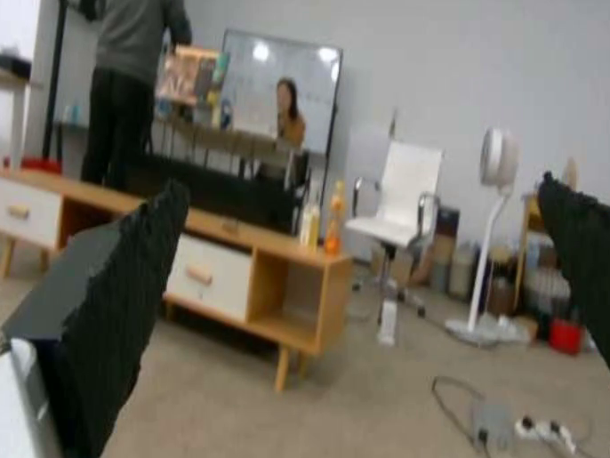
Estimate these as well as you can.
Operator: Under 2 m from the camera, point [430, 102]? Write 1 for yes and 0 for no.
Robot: 0
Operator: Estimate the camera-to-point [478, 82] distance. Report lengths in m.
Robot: ~4.18 m
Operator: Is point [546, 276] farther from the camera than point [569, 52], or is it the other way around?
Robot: Point [569, 52]
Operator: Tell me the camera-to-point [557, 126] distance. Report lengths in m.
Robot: ~3.92 m
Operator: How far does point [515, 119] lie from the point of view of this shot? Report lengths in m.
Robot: ~4.06 m
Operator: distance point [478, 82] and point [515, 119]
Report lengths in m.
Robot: ~0.45 m
